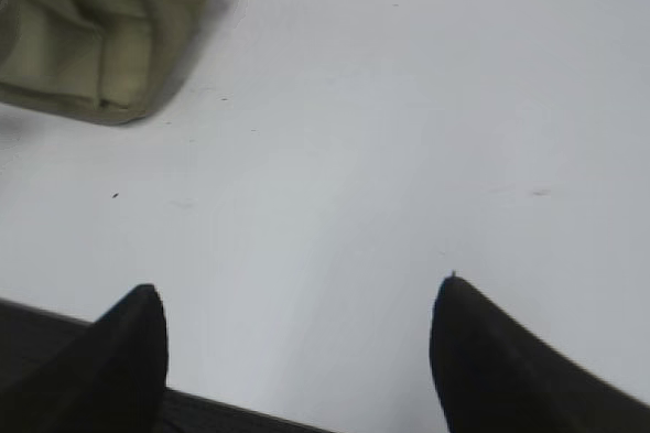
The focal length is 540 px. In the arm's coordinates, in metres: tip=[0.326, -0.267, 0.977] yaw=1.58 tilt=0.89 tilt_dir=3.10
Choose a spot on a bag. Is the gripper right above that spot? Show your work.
Bag: at (72, 46)
Where the gripper would land: (274, 418)
Error right in the image ~ -0.139 m
Error up in the image ~ 0.233 m
Image right, in the arm's axes = (cos(yaw), sin(yaw)) = (cos(1.58), sin(1.58)) = (-0.009, 1.000)
Image up, in the arm's axes = (-sin(yaw), cos(yaw)) = (-1.000, -0.009)
Move = error right * image right + error up * image up = -0.139 * (-0.009, 1.000) + 0.233 * (-1.000, -0.009) = (-0.232, -0.141) m
Goal = tip + move = (0.326, -0.267) + (-0.232, -0.141) = (0.094, -0.408) m
Length of the move = sqrt((-0.232)**2 + (-0.141)**2) = 0.271 m
Lined up (within 0.02 m)? 0.271 >= 0.02, so no
